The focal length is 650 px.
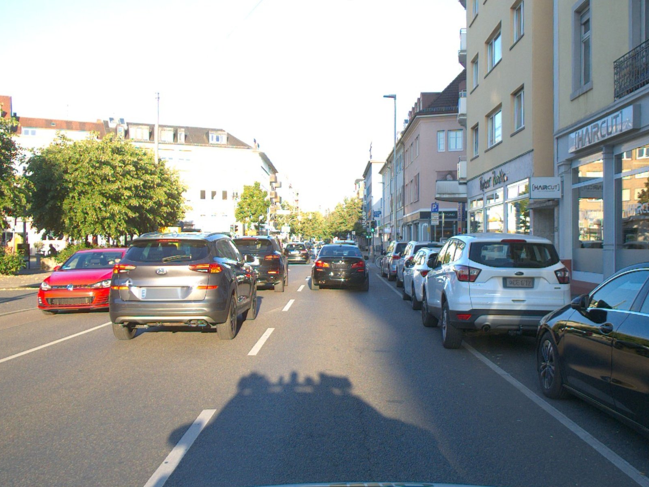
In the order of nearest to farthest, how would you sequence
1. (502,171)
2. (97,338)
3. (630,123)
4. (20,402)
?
(20,402) < (97,338) < (630,123) < (502,171)

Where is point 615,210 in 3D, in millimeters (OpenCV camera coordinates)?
(7169, -786, 15925)

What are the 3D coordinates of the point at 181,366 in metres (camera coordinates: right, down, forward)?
(-1.78, 1.45, 8.22)

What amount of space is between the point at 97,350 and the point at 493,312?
5.68 m

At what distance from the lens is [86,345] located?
388 inches

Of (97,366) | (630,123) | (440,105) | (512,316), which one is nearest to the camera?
(97,366)

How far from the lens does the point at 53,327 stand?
12.7m

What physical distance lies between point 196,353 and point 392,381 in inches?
127

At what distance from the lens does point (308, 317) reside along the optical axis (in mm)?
13734

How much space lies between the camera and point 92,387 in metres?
7.02

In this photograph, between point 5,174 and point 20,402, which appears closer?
point 20,402

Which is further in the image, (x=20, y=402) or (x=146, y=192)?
(x=146, y=192)

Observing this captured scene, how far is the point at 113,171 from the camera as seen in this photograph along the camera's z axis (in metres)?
34.6

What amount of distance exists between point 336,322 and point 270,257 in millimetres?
7227

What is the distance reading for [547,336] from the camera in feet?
22.3

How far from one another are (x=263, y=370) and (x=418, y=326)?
5169 mm

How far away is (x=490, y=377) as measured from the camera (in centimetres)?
753

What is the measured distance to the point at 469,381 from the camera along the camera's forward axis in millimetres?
7295

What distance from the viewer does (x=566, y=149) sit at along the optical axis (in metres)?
18.8

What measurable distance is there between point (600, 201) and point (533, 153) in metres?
3.62

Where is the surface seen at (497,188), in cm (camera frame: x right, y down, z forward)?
(719, -220, 2700)

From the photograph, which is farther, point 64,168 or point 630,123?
point 64,168

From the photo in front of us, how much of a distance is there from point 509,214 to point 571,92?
7.72m
